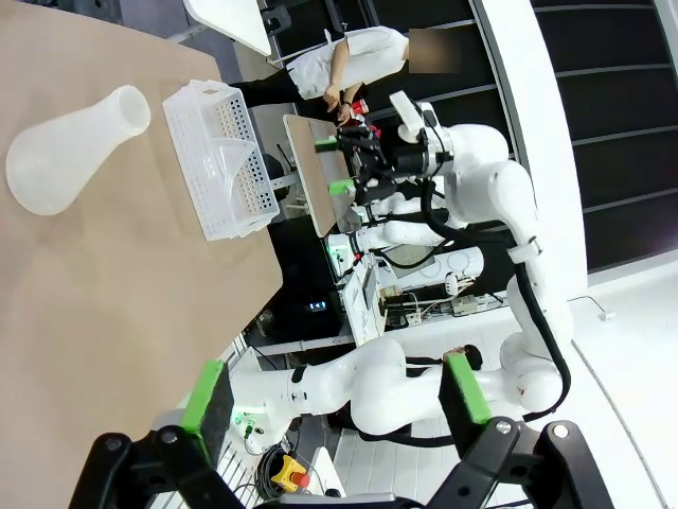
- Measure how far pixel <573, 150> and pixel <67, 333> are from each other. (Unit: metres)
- Approximately 4.827 metres.
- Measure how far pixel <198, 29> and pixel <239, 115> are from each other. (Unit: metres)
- Approximately 0.523 metres.
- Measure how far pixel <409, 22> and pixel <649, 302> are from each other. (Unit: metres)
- Approximately 4.327 metres.
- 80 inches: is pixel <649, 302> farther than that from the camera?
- Yes.
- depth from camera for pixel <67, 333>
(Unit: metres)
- Depth: 0.335 metres.
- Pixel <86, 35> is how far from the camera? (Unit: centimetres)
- Its depth is about 40.2 centimetres.
